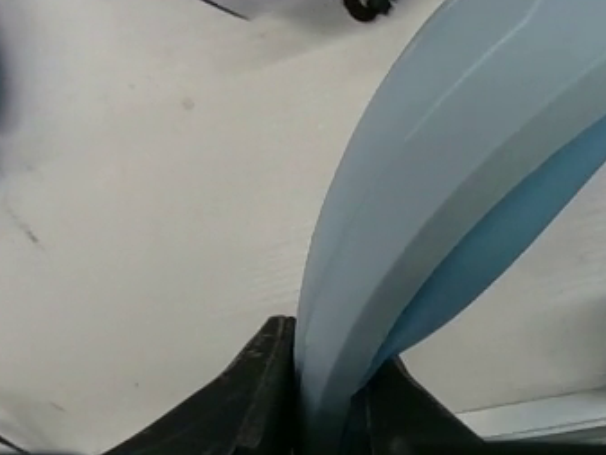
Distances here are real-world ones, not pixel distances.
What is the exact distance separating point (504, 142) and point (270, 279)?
20.9 centimetres

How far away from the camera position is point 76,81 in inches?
11.52

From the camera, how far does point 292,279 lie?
284 mm

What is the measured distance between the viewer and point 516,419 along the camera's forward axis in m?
0.268

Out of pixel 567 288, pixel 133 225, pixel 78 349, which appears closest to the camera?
pixel 567 288

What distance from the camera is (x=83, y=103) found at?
294 millimetres

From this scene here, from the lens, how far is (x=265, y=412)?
0.299ft

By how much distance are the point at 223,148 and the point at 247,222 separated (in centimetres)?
3.0

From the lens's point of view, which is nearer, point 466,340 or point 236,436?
point 236,436

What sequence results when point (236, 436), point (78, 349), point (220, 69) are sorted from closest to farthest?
point (236, 436) → point (220, 69) → point (78, 349)

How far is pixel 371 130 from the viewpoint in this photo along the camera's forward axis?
4.32 inches

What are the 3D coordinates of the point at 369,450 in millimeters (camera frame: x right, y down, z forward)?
(7, 25, 78)

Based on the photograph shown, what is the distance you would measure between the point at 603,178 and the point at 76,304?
0.738ft

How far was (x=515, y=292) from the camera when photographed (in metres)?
0.259

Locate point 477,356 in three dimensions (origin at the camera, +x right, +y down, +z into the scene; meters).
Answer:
(0.068, 0.050, 0.268)

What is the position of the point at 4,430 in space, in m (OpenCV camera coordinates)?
(-0.144, 0.099, 0.346)

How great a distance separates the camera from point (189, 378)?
308 millimetres

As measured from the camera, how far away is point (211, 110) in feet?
0.914

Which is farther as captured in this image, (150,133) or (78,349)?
(78,349)

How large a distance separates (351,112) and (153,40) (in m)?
0.083

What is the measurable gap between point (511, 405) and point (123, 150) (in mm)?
187

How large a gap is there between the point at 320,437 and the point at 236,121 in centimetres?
18.5

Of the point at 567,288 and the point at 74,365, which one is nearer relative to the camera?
the point at 567,288
